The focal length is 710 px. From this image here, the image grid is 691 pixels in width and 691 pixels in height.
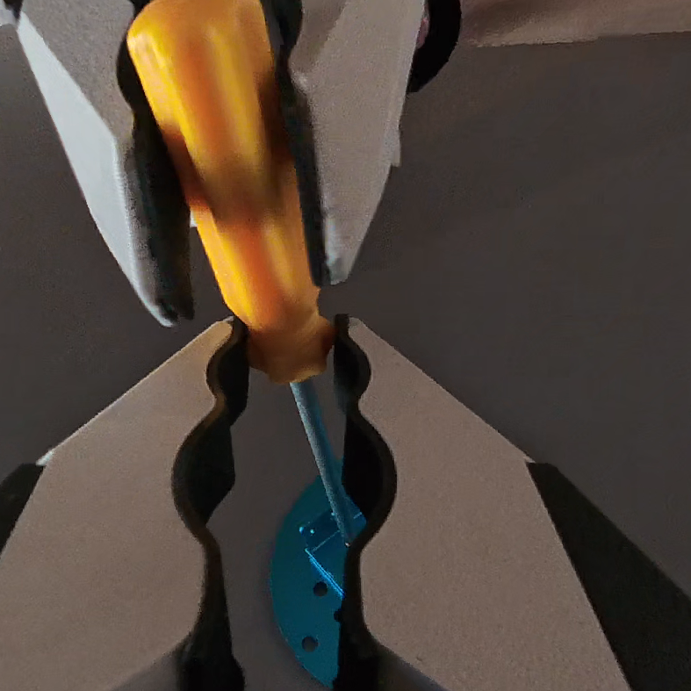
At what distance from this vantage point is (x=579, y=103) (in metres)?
0.326

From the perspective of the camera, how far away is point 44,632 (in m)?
0.069

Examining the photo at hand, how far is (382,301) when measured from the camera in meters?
0.265

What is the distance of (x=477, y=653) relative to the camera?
0.069 meters

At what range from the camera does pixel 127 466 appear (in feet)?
0.302

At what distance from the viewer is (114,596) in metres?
0.073

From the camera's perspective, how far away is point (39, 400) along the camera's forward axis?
26.8cm

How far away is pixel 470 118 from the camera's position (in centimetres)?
33.7
